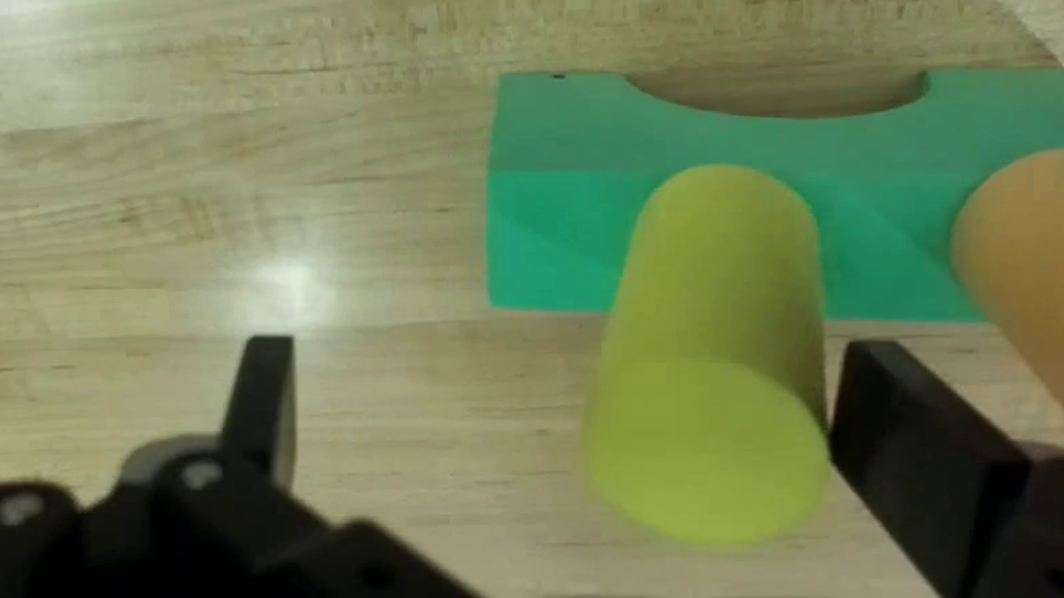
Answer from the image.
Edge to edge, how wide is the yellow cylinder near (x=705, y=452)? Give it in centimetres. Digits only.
3.5
